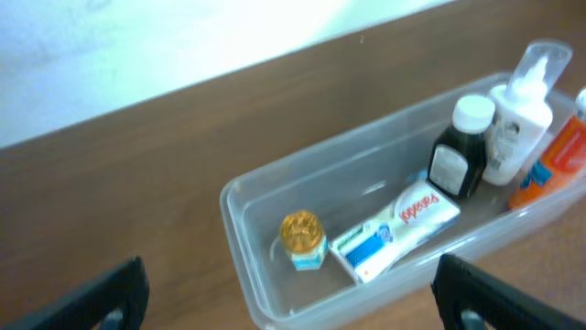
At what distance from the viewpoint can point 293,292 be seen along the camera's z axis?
0.29 metres

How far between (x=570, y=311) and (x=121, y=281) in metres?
0.33

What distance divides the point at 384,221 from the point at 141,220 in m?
0.30

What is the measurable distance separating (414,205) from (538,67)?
0.15 metres

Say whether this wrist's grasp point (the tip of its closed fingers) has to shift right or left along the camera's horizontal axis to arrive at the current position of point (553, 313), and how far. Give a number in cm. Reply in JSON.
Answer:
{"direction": "right", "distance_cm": 5.3}

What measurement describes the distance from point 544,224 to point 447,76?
0.26 meters

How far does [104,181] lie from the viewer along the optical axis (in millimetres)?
449

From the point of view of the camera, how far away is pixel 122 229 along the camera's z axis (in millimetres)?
384

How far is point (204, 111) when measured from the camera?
517 mm

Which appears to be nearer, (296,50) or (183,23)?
(183,23)

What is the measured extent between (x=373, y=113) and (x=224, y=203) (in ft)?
0.90

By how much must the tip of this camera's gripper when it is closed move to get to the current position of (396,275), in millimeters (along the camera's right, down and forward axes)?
(71, 41, 105)

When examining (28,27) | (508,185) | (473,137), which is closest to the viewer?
(473,137)

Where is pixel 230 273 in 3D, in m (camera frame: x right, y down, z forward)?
(-0.069, 0.116, 0.319)

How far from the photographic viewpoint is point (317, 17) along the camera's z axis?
0.56m

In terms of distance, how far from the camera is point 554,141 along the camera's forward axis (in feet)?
0.79

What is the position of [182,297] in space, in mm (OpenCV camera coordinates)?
(-117, 139, 311)

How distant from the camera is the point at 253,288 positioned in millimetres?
205

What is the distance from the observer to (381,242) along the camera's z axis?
271 millimetres

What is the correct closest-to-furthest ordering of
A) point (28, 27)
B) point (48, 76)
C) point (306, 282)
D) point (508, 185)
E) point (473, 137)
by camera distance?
point (473, 137), point (306, 282), point (508, 185), point (28, 27), point (48, 76)

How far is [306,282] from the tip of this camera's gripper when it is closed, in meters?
0.22

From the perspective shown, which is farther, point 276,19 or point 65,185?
point 276,19

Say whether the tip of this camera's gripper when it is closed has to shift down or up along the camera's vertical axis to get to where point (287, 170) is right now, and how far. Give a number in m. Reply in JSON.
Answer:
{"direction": "up", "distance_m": 0.030}

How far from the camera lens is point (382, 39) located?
1.839 feet

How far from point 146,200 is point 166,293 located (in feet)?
0.48

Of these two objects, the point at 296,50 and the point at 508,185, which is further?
the point at 296,50

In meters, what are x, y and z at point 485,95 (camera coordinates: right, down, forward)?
(0.193, -0.070, 0.296)
